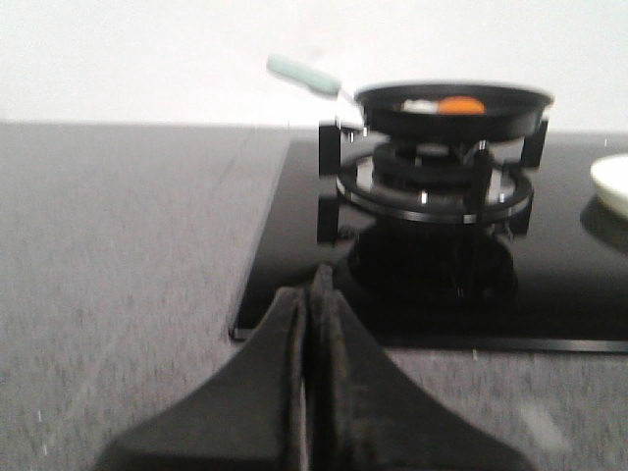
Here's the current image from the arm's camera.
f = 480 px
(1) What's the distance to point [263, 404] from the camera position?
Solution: Approximately 6.7 centimetres.
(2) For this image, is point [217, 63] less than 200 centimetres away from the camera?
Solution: Yes
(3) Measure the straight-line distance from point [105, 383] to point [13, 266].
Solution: Best guess: 15.2 centimetres.
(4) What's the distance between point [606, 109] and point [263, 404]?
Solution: They're about 77.9 centimetres apart.
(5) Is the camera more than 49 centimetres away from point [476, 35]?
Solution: Yes
